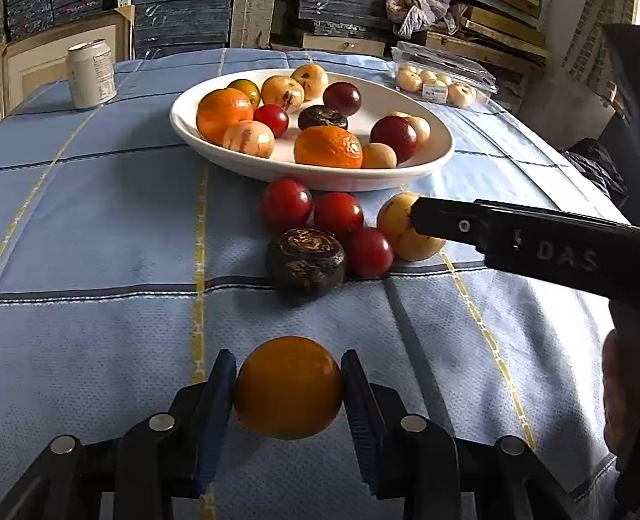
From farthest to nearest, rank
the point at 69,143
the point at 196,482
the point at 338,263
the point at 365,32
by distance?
the point at 365,32 → the point at 69,143 → the point at 338,263 → the point at 196,482

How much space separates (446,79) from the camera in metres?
0.504

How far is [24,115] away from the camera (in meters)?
0.311

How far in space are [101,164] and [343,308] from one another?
0.241 m

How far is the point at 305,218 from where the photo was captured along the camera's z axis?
0.199m

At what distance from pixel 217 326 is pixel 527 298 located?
0.202 meters

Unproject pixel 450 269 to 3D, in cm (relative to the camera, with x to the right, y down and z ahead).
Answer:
(8.7, 0.6, 21.3)

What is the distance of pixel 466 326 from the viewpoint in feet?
0.598

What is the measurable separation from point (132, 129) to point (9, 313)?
231 millimetres

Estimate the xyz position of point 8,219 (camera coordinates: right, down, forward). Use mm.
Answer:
(-244, -36, 182)

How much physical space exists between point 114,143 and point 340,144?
22.2cm

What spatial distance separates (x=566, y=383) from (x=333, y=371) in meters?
0.163

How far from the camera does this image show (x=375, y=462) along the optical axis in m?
0.070

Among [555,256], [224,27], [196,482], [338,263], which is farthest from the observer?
[224,27]

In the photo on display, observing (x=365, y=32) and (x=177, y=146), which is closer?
(x=177, y=146)

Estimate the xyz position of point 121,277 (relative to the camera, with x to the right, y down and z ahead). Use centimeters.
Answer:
(-11.2, 0.9, 16.9)

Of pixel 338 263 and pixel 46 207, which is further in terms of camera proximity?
pixel 46 207

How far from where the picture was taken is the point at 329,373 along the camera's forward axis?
4.21 inches

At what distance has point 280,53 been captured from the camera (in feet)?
1.815

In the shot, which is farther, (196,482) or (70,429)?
(70,429)

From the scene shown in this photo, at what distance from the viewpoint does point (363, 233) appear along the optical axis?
18.7 cm

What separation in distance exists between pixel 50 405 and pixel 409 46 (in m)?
0.652

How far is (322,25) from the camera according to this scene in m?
1.121
